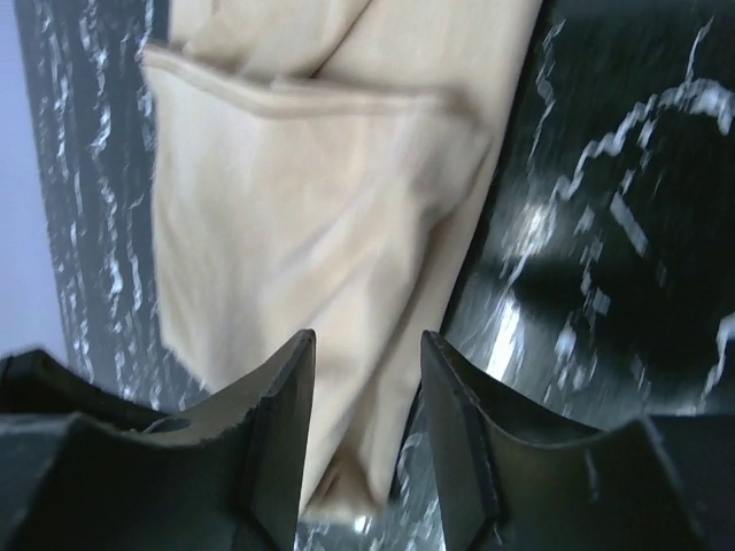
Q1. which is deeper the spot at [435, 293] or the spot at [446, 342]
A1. spot at [435, 293]

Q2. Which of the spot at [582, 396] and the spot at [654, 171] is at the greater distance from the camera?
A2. spot at [582, 396]

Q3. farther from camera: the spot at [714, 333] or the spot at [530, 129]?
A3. spot at [530, 129]

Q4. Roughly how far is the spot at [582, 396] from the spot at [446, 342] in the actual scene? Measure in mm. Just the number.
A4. 60

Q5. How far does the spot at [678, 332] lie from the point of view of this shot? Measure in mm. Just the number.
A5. 130

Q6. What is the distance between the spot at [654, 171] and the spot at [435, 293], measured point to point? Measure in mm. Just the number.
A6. 86

